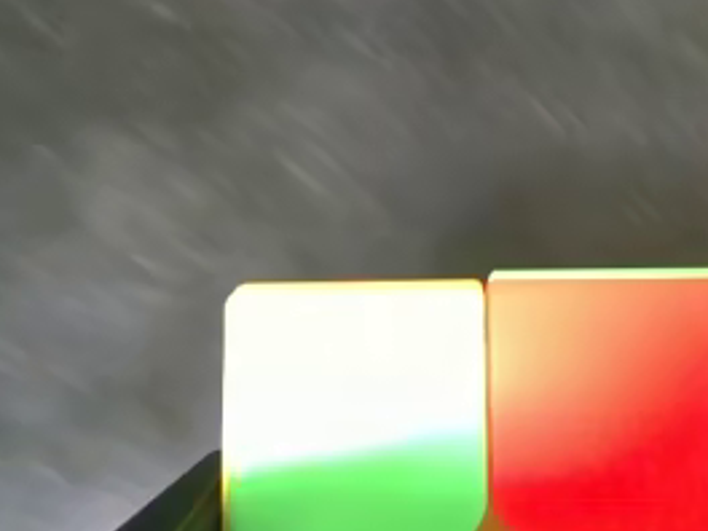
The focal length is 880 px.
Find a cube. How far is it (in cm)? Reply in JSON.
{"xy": [352, 355], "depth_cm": 8.2}
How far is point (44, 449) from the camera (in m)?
0.172
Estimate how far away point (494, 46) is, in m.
0.194
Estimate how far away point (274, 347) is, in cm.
8.3
